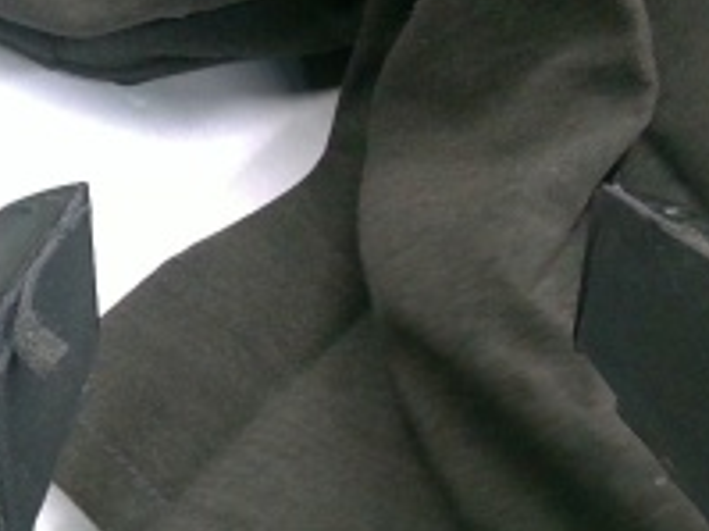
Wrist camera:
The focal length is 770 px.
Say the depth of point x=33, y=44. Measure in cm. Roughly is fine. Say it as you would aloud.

nineteen centimetres

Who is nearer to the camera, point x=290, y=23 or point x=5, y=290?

point x=5, y=290

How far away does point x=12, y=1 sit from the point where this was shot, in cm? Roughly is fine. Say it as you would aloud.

eighteen centimetres

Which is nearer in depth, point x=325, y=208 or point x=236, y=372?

point x=236, y=372

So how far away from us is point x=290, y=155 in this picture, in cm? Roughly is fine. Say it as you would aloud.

twenty-one centimetres

